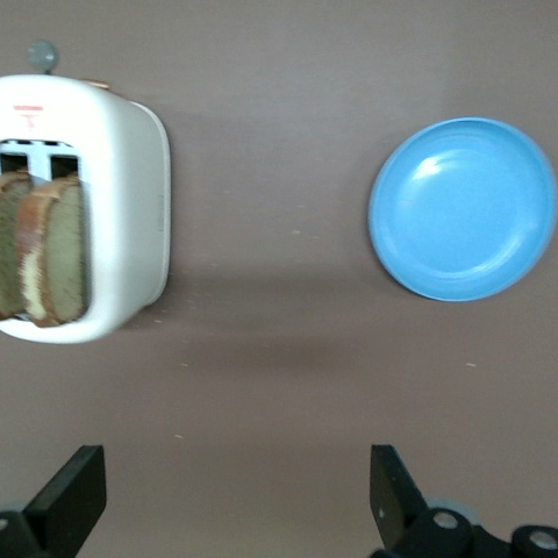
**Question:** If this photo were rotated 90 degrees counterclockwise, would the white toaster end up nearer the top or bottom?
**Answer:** bottom

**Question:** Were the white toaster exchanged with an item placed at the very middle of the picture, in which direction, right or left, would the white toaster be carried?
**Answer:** right

